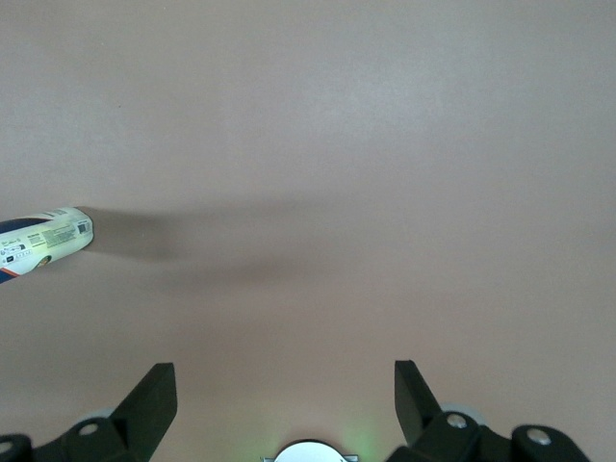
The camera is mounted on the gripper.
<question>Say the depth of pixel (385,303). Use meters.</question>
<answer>0.629 meters</answer>
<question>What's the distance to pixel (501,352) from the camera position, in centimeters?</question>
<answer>64.4 centimeters</answer>
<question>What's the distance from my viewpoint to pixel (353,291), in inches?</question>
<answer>24.6 inches</answer>
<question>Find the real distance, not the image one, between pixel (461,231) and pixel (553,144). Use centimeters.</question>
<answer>18.7 centimeters</answer>
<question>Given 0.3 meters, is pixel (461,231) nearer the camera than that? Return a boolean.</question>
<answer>false</answer>
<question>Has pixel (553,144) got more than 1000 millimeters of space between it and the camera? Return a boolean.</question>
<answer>false</answer>
